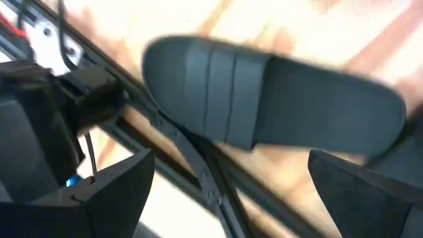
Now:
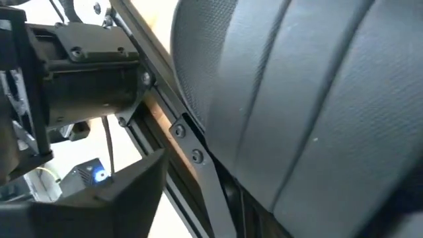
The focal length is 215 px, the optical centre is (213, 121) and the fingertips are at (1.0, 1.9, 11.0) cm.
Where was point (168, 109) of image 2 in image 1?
[147, 110]
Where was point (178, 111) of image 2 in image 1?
[154, 110]
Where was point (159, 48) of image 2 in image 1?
[127, 74]
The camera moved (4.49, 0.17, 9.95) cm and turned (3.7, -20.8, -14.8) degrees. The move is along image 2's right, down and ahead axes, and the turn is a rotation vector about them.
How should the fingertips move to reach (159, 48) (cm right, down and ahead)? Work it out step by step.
Same point in image 1: (127, 74)
Lens distortion: small
With the camera's turn undone = (127, 74) rotated by (-3.7, 20.8, 14.8) degrees = (221, 82)
Disparity in x = 221 - 159 = 62 px
Pixels from centre = 221 - 213 = 8 px
Depth = (focal length * move right - pixels from centre * move ahead) / disparity = (215 * 4.49 - 8 * 9.95) / 62 = (965.35 - 79.6) / 62 = 885.75 / 62 = 14.3 cm
Right of the camera = (x - centre x) * depth / focal length = (159 - 213) * 14.3 / 215 = -3.6 cm
Down from the camera = (y - centre y) * depth / focal length = (48 - 121) * 14.3 / 215 = -4.9 cm
From the fingertips = (right, down, depth) - fingertips = (-3.6, -4.9, 14.3) - (1.0, 1.9, 11.0) = (-4.6, -6.8, 3.3) cm
Between the fingers? no
